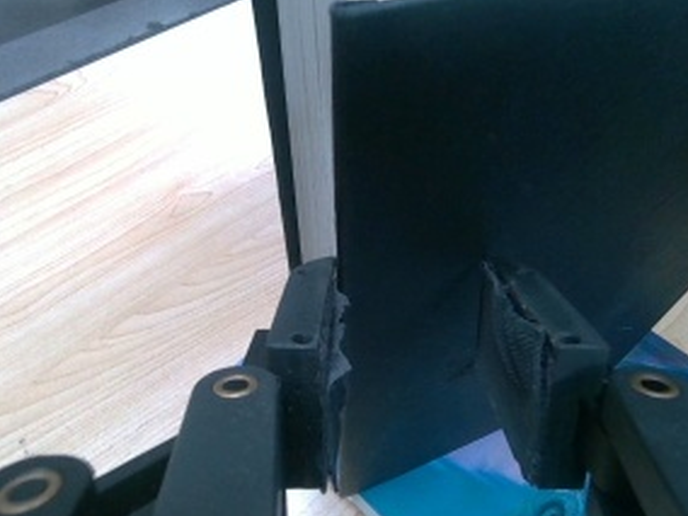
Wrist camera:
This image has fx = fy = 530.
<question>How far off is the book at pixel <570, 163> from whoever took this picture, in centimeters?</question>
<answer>9.7 centimetres.</answer>
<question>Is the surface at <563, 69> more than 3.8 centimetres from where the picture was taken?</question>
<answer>Yes.</answer>
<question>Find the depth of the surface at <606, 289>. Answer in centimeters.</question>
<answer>17.1 centimetres.</answer>
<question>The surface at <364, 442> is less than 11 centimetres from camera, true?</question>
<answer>No.</answer>
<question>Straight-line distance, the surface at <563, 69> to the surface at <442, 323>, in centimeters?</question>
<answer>7.4 centimetres.</answer>
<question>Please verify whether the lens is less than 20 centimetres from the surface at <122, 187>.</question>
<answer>No.</answer>
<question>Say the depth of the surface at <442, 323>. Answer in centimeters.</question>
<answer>13.8 centimetres.</answer>
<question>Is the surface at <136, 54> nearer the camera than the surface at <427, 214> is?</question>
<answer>No.</answer>
